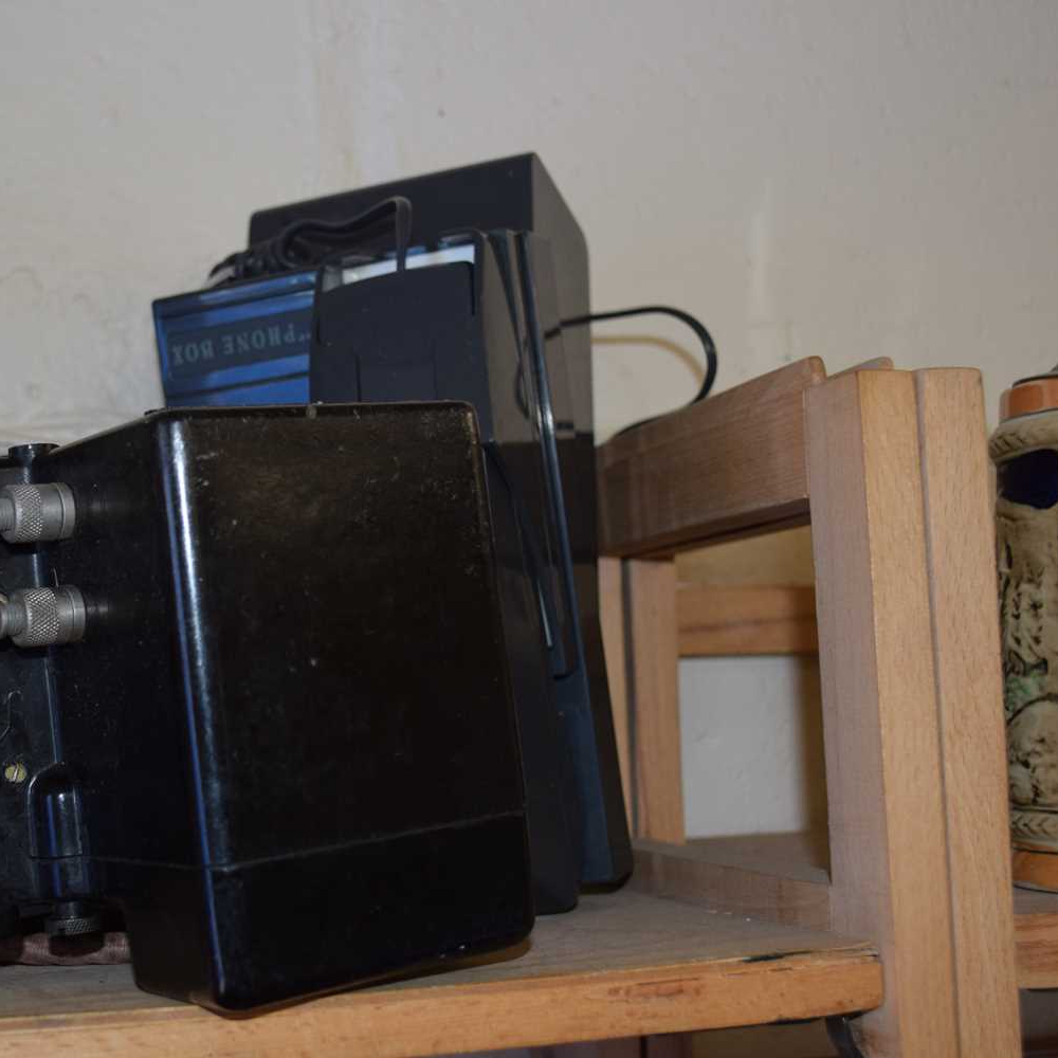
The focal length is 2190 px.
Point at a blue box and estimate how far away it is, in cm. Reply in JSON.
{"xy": [237, 343], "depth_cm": 76.3}
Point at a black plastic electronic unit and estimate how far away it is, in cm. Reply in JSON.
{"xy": [151, 695], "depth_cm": 56.8}
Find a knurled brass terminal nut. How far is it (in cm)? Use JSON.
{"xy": [28, 513], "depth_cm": 58.9}
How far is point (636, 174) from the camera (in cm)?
94.3
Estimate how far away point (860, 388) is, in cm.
63.3
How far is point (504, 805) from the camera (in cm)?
59.4
